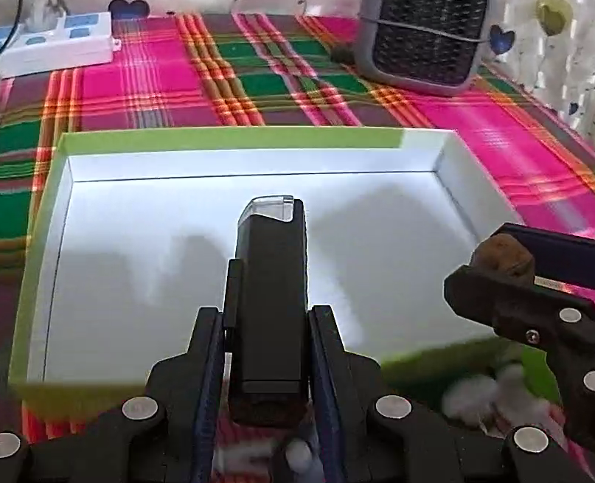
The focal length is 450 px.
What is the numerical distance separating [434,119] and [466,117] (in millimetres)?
40

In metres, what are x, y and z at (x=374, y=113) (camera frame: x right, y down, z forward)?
(0.063, -0.103, 0.355)

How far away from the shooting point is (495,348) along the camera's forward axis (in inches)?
7.00

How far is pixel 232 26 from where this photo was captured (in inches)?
17.81

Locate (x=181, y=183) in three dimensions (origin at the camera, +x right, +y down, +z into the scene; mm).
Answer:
(-66, -33, 252)

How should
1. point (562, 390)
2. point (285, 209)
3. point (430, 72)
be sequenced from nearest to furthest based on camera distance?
1. point (562, 390)
2. point (285, 209)
3. point (430, 72)

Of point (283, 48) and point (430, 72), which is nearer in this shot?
point (430, 72)

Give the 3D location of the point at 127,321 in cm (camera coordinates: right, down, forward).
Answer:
(-7.5, 3.7, 19.0)

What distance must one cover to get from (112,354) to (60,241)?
7.4cm

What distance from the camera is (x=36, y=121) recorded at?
281 mm

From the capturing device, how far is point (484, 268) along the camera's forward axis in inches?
5.78

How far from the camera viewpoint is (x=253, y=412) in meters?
0.106

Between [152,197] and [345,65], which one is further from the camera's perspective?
[345,65]

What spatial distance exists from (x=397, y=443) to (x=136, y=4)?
49.7 centimetres

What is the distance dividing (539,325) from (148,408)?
10.8cm

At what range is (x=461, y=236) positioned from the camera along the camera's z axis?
265 millimetres

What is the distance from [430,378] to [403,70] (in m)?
0.288

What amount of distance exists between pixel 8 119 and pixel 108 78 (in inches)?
3.68

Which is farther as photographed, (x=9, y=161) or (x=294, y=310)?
(x=9, y=161)

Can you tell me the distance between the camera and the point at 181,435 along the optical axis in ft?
0.250

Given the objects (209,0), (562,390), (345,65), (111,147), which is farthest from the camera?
(209,0)

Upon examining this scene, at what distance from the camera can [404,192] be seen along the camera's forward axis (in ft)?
0.927

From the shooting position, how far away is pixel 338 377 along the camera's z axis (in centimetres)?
9.1
